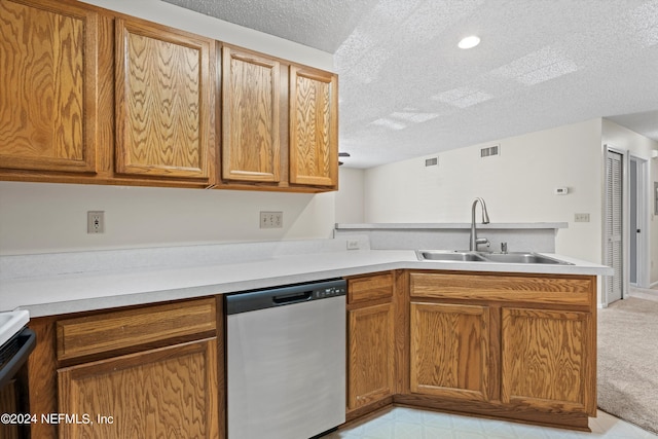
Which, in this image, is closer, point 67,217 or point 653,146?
point 67,217

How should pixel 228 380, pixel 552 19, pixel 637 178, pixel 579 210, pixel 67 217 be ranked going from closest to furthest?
1. pixel 228 380
2. pixel 67 217
3. pixel 552 19
4. pixel 579 210
5. pixel 637 178

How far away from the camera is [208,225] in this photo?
2.07m

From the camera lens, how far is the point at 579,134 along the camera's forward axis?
4.35 metres

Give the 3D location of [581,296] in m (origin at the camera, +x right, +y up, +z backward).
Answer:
(1.31, -0.40, -1.75)

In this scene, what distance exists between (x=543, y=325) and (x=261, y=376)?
4.81 ft

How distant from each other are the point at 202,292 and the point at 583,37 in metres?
2.94

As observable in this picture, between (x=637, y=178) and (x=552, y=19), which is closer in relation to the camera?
(x=552, y=19)

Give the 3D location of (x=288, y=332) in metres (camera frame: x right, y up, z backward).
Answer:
(-0.19, -0.52, -1.54)

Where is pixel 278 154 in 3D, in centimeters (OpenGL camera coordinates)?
(-30, 38, -199)

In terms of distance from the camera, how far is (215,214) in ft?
6.86

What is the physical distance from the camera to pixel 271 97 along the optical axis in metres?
1.97

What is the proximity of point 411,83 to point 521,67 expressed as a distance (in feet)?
2.97

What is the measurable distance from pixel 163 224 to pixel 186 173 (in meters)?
0.40

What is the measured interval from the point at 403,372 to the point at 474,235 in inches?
42.3

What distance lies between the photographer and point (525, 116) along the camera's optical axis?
4137mm

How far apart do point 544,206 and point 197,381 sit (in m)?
4.92

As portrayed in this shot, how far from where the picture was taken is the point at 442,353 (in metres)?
1.92

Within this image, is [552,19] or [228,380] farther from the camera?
[552,19]

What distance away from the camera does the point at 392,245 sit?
2.71 m

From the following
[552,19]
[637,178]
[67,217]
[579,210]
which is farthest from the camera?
[637,178]

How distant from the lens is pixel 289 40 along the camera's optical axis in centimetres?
231

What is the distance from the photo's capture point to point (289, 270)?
5.47ft
